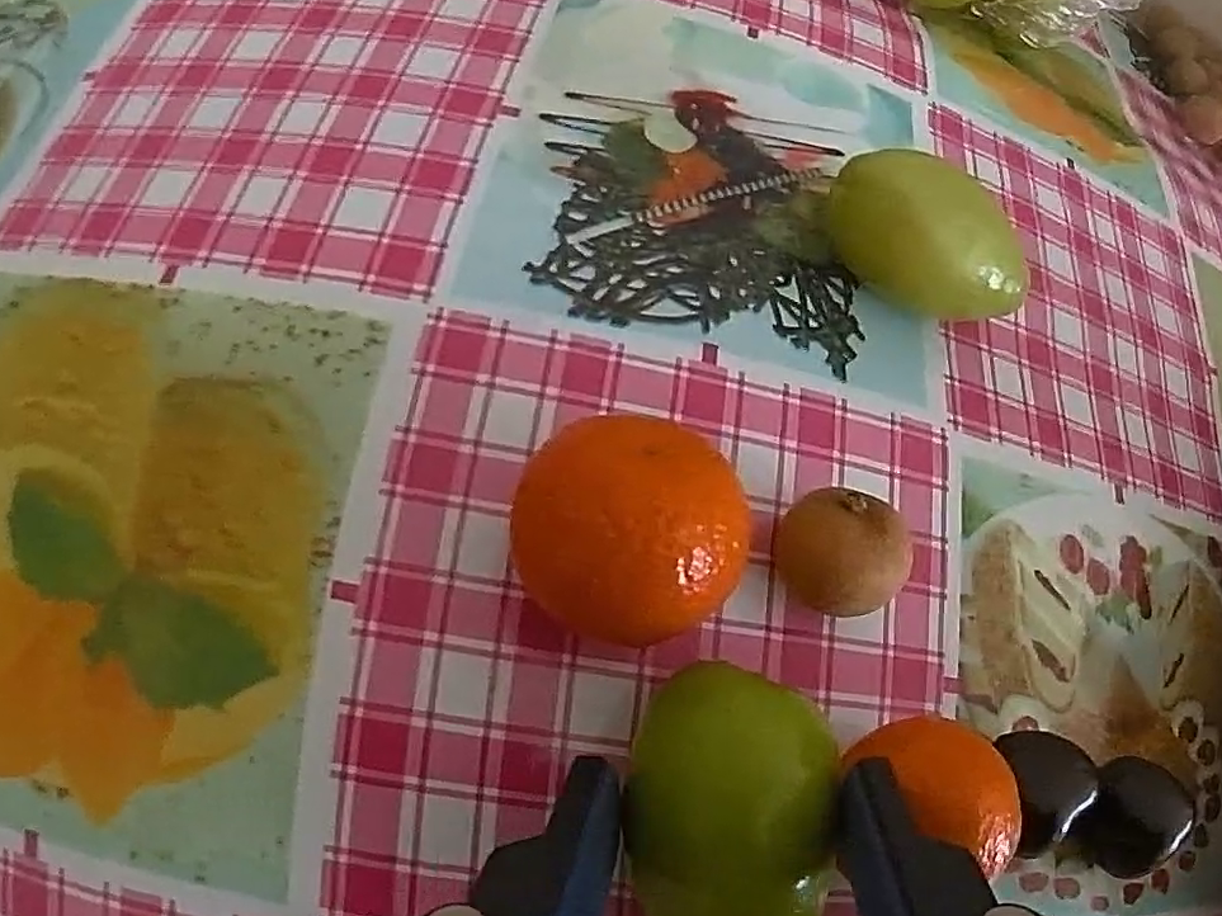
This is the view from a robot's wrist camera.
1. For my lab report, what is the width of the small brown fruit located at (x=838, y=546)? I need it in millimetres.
Somewhere near 27 millimetres.
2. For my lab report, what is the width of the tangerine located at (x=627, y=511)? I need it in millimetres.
Somewhere near 40 millimetres.
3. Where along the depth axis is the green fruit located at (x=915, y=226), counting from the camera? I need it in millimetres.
Its depth is about 160 millimetres.
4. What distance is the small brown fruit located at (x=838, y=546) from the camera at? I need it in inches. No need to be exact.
6 inches.
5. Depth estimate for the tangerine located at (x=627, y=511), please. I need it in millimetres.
Approximately 121 millimetres.
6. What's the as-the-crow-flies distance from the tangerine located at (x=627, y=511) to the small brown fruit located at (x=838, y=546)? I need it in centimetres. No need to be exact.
Looks like 4 centimetres.
